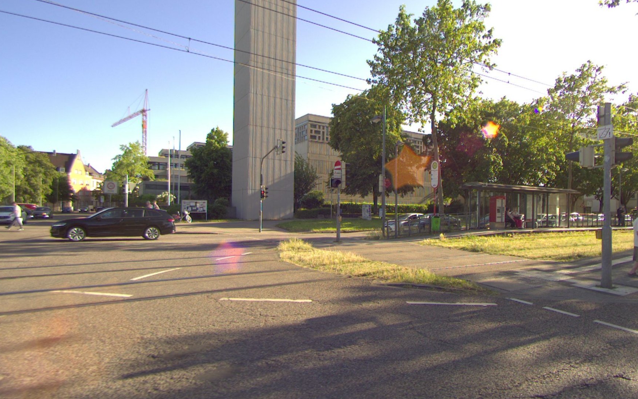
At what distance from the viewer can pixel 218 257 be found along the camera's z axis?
9.57 meters

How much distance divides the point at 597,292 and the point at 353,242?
319 inches

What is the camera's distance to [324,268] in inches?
311

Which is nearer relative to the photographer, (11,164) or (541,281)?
(541,281)

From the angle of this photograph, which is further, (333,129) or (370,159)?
(333,129)

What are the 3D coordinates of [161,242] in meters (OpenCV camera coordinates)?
(-5.83, 1.53, 13.67)

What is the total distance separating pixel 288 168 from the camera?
3784 cm

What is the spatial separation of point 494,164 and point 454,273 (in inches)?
1306

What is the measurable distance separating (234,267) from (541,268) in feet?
23.2

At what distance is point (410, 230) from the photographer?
1865cm

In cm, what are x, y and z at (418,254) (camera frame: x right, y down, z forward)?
(292, 154, 1044)

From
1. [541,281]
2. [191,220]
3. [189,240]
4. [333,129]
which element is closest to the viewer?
[541,281]

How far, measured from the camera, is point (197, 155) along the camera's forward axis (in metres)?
66.2

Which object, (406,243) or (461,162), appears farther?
(461,162)

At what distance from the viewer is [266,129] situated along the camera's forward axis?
3661 centimetres

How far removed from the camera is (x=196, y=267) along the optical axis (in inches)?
315

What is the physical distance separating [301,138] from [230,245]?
146 ft

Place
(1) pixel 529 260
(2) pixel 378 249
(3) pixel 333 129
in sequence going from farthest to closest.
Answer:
(3) pixel 333 129 > (2) pixel 378 249 > (1) pixel 529 260

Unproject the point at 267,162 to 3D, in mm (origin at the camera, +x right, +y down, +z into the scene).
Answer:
(-5132, -3549, 36649)

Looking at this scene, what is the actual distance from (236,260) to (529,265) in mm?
7080

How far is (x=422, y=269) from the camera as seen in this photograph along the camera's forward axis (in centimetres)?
716

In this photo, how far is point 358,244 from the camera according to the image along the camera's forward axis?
43.1ft

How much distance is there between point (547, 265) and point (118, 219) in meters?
16.5
